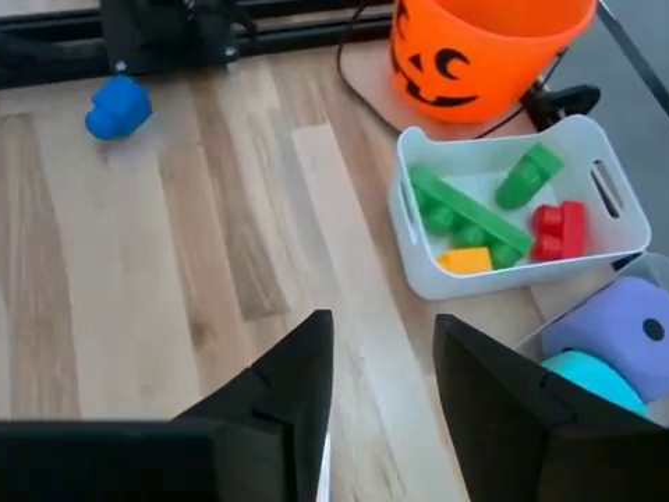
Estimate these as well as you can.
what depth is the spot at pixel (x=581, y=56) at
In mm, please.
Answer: approximately 1864 mm
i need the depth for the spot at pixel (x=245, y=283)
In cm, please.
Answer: approximately 39.5 cm
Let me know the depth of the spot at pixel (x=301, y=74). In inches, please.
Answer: approximately 19.6 in
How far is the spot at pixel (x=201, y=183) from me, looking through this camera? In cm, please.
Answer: approximately 43.0 cm
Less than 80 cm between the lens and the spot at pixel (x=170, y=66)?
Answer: yes
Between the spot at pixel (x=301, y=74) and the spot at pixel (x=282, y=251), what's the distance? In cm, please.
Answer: approximately 21.3 cm
